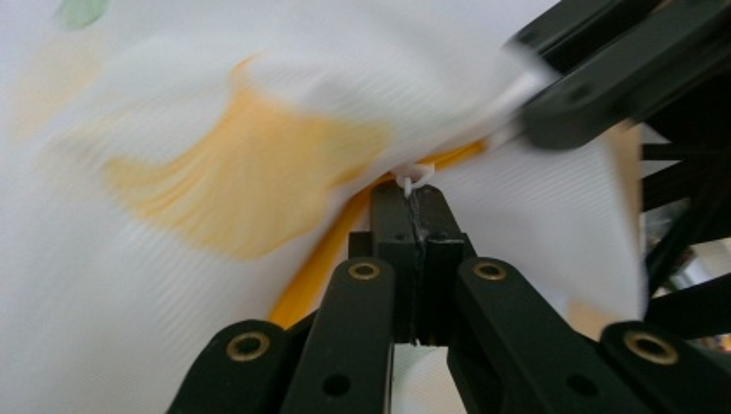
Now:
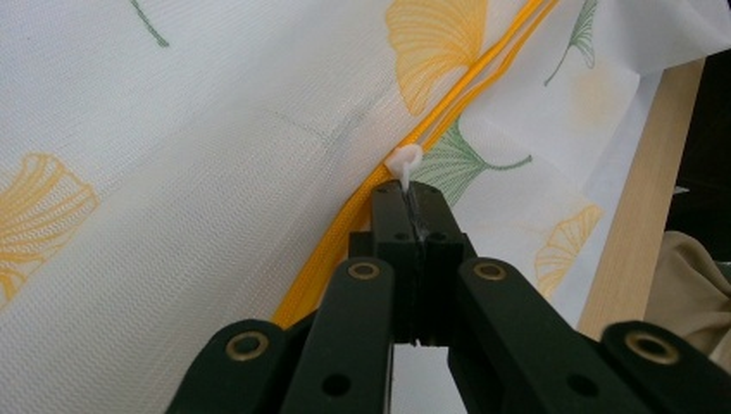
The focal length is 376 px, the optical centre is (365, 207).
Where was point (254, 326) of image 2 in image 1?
on the gripper
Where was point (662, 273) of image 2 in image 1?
out of view
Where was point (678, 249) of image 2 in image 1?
out of view
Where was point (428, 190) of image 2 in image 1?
on the gripper
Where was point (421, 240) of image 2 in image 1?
on the gripper
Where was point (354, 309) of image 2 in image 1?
on the gripper
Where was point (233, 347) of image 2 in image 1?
on the gripper
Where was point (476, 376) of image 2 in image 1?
on the gripper
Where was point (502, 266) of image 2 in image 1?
on the gripper
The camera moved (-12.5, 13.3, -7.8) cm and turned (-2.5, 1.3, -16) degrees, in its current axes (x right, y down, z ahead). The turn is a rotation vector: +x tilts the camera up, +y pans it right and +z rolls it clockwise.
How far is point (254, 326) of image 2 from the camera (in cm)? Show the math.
Same point in image 1: it moves with the camera, so can't triangulate
Depth by eye ≈ 6.3 cm
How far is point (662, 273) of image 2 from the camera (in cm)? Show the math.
Same point in image 1: out of view, so can't triangulate
Depth by eye ≈ 28.2 cm
